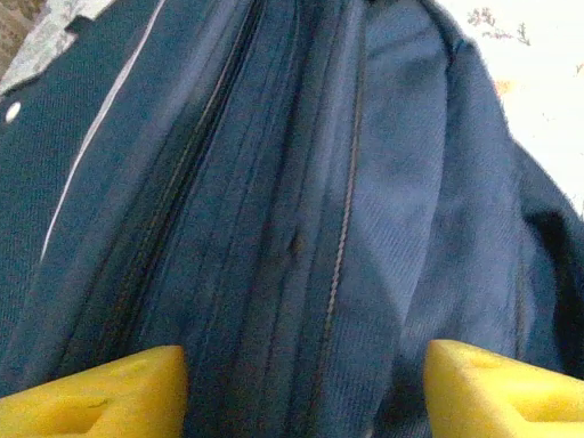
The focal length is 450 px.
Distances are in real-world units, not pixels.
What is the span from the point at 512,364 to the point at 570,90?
22.0cm

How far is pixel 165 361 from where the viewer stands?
0.280 ft

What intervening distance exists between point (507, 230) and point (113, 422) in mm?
101

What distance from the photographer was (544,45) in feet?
0.851

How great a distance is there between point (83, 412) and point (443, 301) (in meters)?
0.080

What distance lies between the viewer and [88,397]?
7.3 cm

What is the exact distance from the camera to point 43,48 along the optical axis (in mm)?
504

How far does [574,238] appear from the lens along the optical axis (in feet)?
0.445

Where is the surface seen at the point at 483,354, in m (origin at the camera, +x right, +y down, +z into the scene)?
(0.036, 0.025, 0.084)

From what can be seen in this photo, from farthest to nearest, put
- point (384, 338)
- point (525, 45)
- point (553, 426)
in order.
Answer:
point (525, 45) → point (384, 338) → point (553, 426)

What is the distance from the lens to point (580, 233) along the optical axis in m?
0.135

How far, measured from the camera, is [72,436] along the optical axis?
62 millimetres

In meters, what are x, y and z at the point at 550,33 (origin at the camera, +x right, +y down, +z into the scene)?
(0.157, -0.112, 0.261)

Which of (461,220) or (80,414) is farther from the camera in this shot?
(461,220)

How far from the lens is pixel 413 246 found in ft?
0.354

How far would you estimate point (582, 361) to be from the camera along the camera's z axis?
12.7 cm

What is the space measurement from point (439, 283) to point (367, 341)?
0.086ft

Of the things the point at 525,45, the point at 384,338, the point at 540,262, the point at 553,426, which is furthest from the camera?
the point at 525,45

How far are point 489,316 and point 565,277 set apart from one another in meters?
0.049

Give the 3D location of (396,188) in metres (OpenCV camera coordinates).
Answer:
(0.027, -0.008, 0.113)

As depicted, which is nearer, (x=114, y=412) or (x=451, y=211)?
(x=114, y=412)

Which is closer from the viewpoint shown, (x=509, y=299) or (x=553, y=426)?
(x=553, y=426)

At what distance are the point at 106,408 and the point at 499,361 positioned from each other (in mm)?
67
